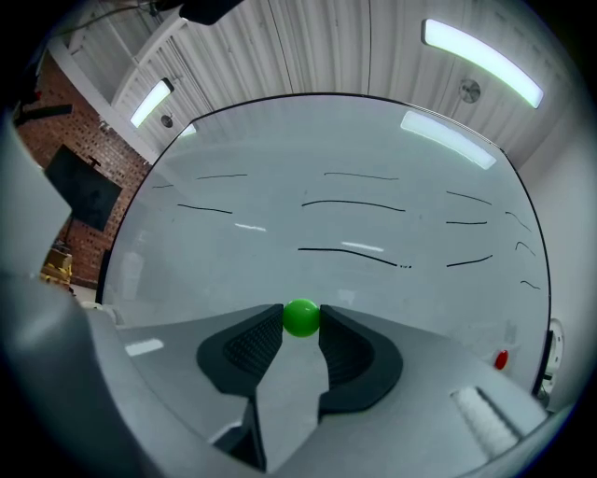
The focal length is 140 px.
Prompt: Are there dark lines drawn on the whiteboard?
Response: Yes, there are several dark lines drawn on it.

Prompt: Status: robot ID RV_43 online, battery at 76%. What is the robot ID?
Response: The robot ID is RV_43.

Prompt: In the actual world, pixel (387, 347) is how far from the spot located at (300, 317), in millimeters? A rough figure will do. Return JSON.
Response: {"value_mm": 68}

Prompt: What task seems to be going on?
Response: Gripping something at a marked whiteboard

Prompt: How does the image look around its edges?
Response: Dark corners with fisheye distortion

